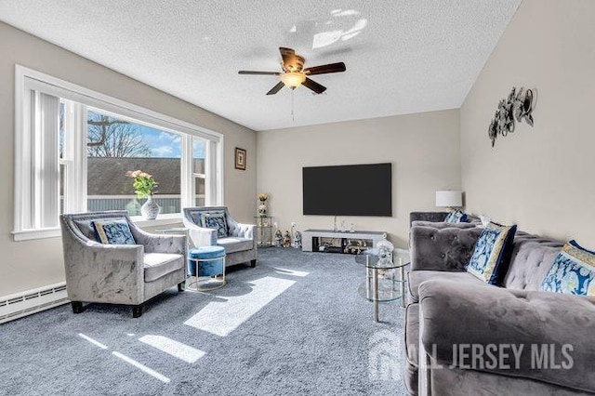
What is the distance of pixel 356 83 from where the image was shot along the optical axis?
372 cm

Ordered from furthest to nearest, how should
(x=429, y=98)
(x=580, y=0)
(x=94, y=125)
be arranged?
(x=429, y=98) → (x=94, y=125) → (x=580, y=0)

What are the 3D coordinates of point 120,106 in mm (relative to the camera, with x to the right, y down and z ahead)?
(-2137, -1105, 3438)

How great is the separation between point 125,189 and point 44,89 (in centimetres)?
147

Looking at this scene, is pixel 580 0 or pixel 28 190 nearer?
pixel 580 0

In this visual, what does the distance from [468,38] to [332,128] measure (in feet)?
10.2

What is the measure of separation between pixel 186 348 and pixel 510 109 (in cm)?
321

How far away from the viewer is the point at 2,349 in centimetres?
196

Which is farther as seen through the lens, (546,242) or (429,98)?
(429,98)

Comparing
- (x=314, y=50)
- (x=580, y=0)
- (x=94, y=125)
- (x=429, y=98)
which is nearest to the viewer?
(x=580, y=0)

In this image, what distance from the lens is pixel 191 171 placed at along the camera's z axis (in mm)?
4719

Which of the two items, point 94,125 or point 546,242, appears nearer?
point 546,242

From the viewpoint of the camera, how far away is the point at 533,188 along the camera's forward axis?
2104mm

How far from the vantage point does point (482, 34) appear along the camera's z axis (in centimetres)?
263

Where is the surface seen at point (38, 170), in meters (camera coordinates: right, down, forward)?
(-2.50, -0.26, 2.75)

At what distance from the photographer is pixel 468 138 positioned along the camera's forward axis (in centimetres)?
423

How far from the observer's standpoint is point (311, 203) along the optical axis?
5781mm

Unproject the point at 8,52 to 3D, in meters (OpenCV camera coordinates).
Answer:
(-2.52, -1.27, 2.49)

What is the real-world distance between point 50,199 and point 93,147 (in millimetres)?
903

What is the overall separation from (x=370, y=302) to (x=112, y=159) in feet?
11.9

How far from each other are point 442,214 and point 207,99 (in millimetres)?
4017

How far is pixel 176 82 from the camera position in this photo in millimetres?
3662

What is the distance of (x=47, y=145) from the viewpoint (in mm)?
2820
